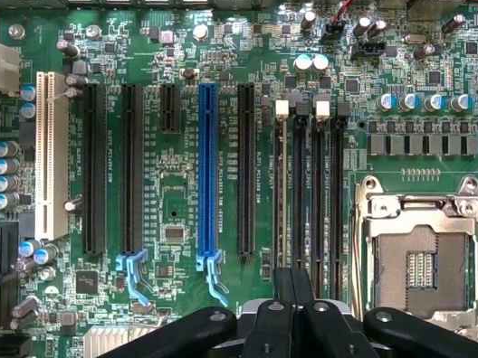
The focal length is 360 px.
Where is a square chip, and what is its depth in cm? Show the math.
Position in the image: (87, 278)
Opposite edges: (86, 270), (86, 294)
Size in the image = 294 − 270 = 24 px
Actual size ≈ 1.3 cm
Distance = focal length × actual size ÷ size in the image = 360 × 1.3 ÷ 24 = 19.5 cm
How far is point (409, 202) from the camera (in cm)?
19.5
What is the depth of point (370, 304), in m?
0.194
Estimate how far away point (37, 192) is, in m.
0.180
